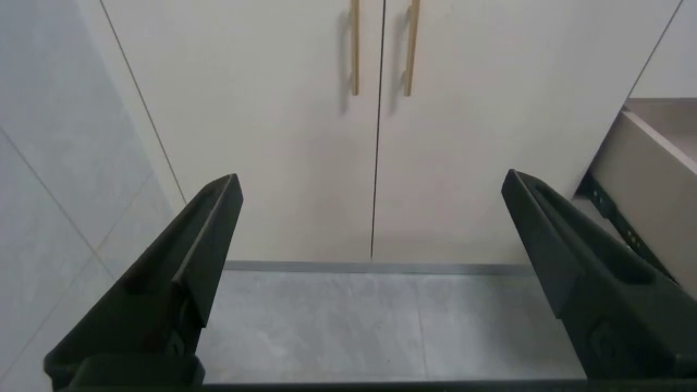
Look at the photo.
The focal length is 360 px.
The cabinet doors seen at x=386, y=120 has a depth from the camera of 56.7 centimetres.
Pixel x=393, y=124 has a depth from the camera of 57.3 centimetres.
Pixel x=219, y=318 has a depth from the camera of 82.5 centimetres.
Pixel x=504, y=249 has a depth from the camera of 78.9 centimetres.
